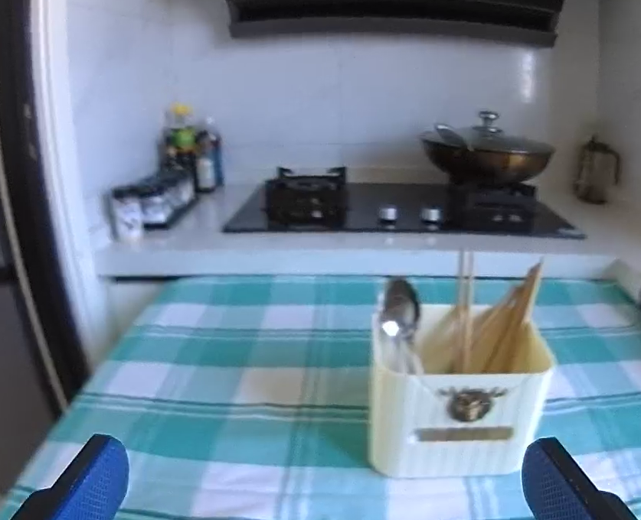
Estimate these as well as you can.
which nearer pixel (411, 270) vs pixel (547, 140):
Pixel (411, 270).
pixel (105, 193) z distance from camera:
92.0cm.
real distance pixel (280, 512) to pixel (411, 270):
54.0cm.
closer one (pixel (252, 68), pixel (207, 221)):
Pixel (207, 221).
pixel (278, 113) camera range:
132.3cm.
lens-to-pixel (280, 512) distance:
38.0cm.
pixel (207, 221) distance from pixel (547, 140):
100.1cm.
